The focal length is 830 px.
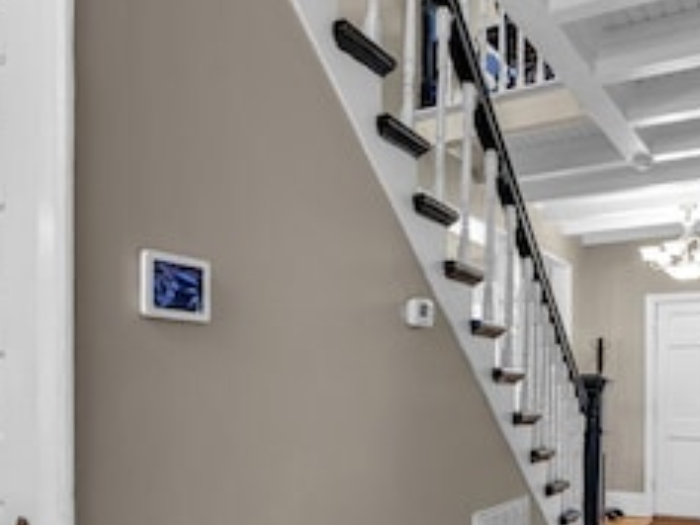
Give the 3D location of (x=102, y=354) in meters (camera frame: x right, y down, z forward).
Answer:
(-0.46, 0.17, 1.48)

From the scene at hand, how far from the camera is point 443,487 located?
9.04 ft

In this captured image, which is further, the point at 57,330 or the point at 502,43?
the point at 502,43

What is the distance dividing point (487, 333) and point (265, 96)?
1416 mm

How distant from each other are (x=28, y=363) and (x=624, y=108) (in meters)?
3.98

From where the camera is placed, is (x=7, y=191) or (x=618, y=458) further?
(x=618, y=458)

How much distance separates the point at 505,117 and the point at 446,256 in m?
2.46

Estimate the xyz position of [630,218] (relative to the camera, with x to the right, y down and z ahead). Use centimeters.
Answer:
(220, -29, 718)

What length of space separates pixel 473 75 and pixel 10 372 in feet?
7.35

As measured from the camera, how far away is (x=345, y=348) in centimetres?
224

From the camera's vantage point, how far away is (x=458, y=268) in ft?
9.28

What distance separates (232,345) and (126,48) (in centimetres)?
64

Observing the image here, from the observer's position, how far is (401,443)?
2518 millimetres

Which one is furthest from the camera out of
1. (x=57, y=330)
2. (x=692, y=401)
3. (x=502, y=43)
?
(x=692, y=401)

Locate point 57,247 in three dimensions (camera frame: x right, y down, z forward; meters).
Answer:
(-0.50, -0.02, 1.39)

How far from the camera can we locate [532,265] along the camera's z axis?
3.90 metres

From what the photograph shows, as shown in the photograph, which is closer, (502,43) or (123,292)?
(123,292)

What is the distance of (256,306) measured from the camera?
6.21 feet

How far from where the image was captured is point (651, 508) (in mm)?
7502

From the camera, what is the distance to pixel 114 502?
147 centimetres

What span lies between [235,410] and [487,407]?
1.57m

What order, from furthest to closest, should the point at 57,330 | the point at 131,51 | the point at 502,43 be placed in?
the point at 502,43 > the point at 131,51 > the point at 57,330

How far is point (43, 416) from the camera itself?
137 cm
